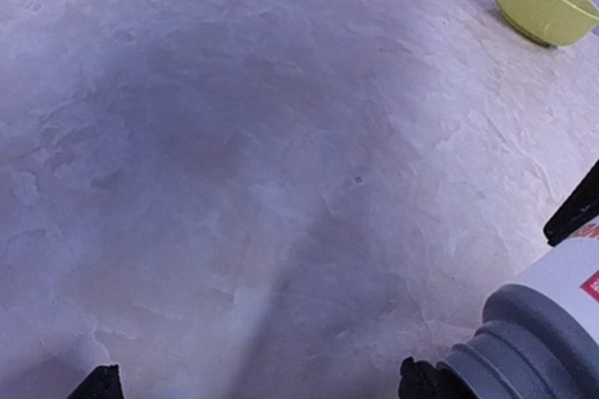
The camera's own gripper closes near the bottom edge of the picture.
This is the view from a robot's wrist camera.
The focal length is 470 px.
Q: Side offset from my fingertips to the lime-green plastic bowl at column 540, row 3? Roughly is fine.
A: 0.23 m to the right
Q: Side offset from my fingertips to the bottle at column 569, row 362? Roughly is fine.
A: 0.05 m to the right
Q: Along the tool's pointing axis, how far past the tip is the lime-green plastic bowl at column 540, row 3? Roughly is fine.
A: Approx. 0.27 m
